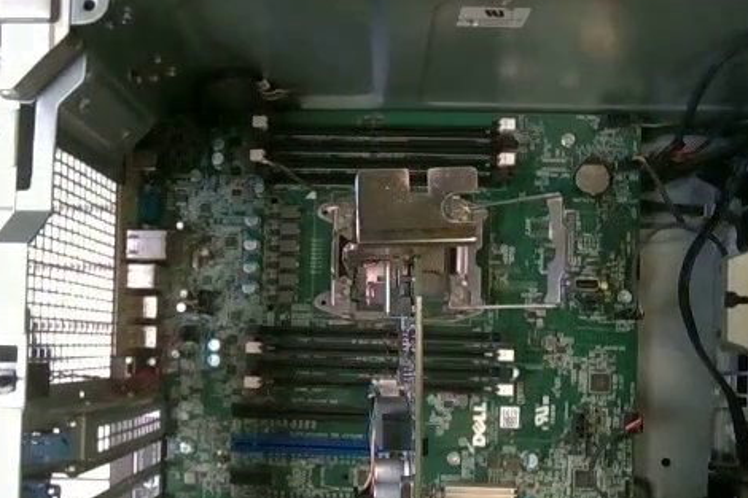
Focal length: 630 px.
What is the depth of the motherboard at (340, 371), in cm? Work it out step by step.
Real size ~ 29.1 cm
Edges: (159, 371), (635, 371)
Apparent size = 635 - 159 = 476 px
Depth = focal length * real size / apparent size = 630 * 29.1 / 476 = 38.5 cm
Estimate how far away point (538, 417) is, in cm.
37.9
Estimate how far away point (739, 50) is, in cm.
29.5
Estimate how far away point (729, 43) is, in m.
0.290
